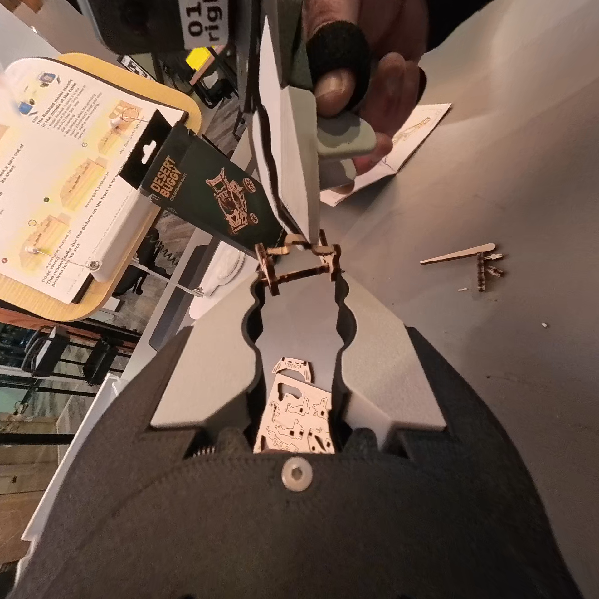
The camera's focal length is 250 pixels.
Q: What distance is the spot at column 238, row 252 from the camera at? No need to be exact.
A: about 44 cm
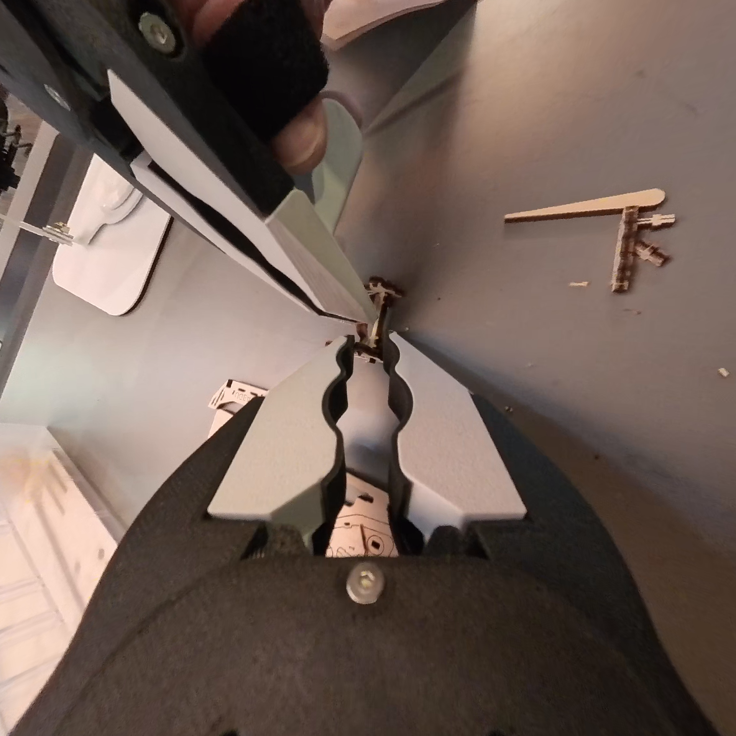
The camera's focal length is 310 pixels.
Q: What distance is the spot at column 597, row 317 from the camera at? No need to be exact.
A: about 12 cm
